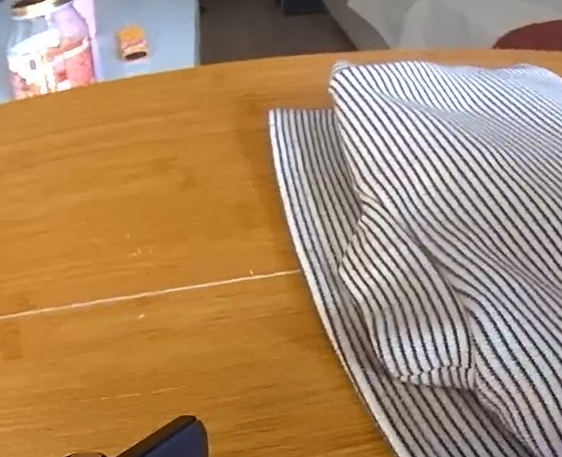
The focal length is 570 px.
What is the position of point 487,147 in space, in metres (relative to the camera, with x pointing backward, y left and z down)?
(-0.234, -0.088, -0.036)

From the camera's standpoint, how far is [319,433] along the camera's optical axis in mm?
180

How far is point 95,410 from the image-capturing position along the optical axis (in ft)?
0.63

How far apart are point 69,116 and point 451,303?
1.057ft

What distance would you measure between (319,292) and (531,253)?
0.09 metres

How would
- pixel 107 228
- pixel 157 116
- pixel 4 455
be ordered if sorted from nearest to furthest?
pixel 4 455
pixel 107 228
pixel 157 116

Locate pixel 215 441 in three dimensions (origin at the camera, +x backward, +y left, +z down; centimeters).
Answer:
(-18.1, 2.4, 7.0)

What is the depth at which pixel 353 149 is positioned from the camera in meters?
0.25

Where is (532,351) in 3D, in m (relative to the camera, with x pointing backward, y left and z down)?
(-0.163, -0.078, 0.038)

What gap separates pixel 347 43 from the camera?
2.06m

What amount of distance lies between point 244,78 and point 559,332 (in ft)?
1.05

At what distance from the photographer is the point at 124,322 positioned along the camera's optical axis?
228 millimetres

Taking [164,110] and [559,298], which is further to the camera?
[164,110]

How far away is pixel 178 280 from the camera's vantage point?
0.25 m

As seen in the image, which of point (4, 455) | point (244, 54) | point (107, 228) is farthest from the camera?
point (244, 54)

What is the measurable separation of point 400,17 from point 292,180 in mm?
1105

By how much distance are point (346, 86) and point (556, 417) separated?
0.19 metres

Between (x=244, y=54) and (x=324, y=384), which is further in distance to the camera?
(x=244, y=54)

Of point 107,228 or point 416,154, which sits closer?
point 416,154

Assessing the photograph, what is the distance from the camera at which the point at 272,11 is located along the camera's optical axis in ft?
8.16

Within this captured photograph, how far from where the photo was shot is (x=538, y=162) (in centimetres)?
23.0

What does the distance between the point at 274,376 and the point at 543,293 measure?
0.10 m

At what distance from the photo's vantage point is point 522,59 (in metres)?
0.46
